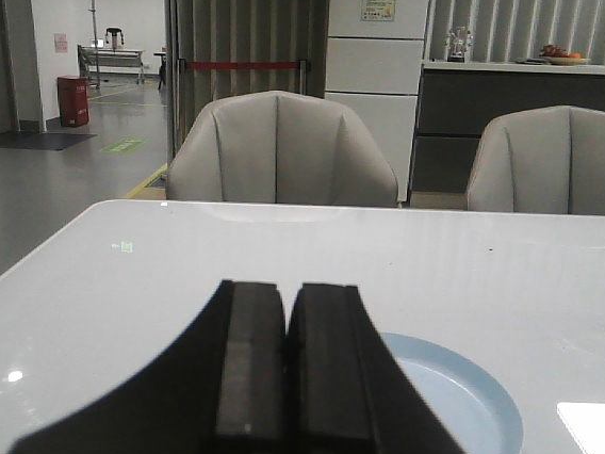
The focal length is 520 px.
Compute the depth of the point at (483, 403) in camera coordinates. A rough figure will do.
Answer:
43cm
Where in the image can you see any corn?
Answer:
Not visible
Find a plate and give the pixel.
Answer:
(459, 409)
